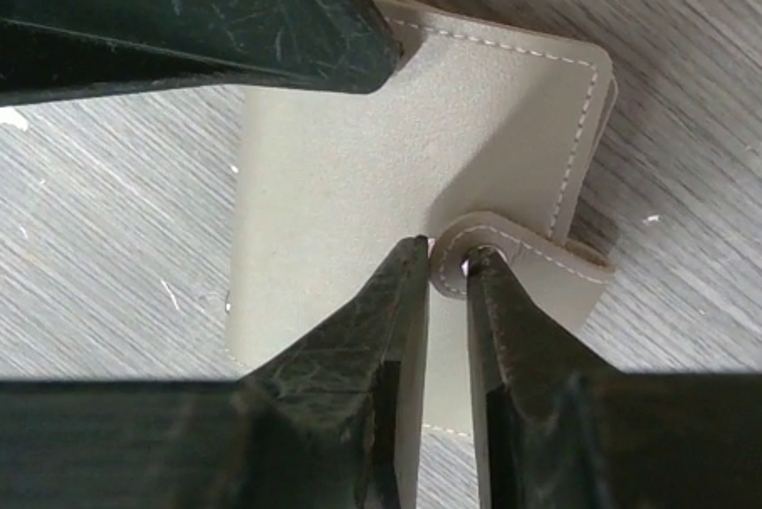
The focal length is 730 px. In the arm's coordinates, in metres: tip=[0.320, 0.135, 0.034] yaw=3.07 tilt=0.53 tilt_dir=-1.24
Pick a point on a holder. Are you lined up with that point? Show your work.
Holder: pixel (413, 146)
Where the gripper would land: (445, 258)
Offset right in the image: about -0.009 m
Offset up in the image: about 0.021 m
Image right, in the arm's axes = (cos(yaw), sin(yaw)) = (cos(3.07), sin(3.07)) = (-0.997, 0.072)
Image up, in the arm's axes = (-sin(yaw), cos(yaw)) = (-0.072, -0.997)
Move = offset right * image right + offset up * image up = -0.009 * (-0.997, 0.072) + 0.021 * (-0.072, -0.997) = (0.007, -0.022) m
Goal = tip + move = (0.320, 0.135) + (0.007, -0.022) = (0.327, 0.113) m
Distance to move = sqrt(0.007^2 + (-0.022)^2) = 0.023 m
Lined up (within 0.02 m)? 0.023 >= 0.02, so no
